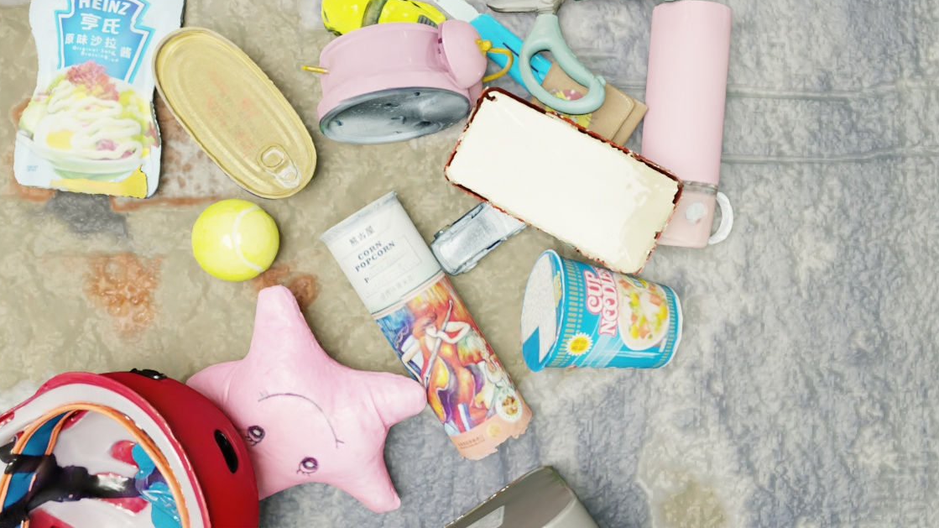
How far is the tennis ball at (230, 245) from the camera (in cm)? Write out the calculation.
Edges: (191, 239), (280, 239)
Real size ≈ 7.0 cm
Size in pixels = 280 - 191 = 89 px
Focal length ≈ 770 px
Distance from the camera = focal length * real size / size in pixels = 770 * 7.0 / 89 = 60.6 cm
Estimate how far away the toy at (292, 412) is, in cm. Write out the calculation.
Edges: (205, 368), (398, 508)
Real size ≈ 18.8 cm
Size in pixels = sqrt((398 - 205)^2 + (508 - 368)^2) = 238 px
Distance from the camera = focal length * real size / size in pixels = 770 * 18.8 / 238 = 60.8 cm
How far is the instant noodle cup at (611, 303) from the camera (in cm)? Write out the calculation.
Edges: (521, 313), (682, 312)
Real size ≈ 13.1 cm
Size in pixels = sqrt((682 - 521)^2 + (313 - 312)^2) = 161 px
Distance from the camera = focal length * real size / size in pixels = 770 * 13.1 / 161 = 62.7 cm
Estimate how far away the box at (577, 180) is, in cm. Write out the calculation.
Edges: (463, 129), (663, 229)
Real size ≈ 17.0 cm
Size in pixels = sqrt((663 - 463)^2 + (229 - 129)^2) = 224 px
Distance from the camera = focal length * real size / size in pixels = 770 * 17.0 / 224 = 58.4 cm
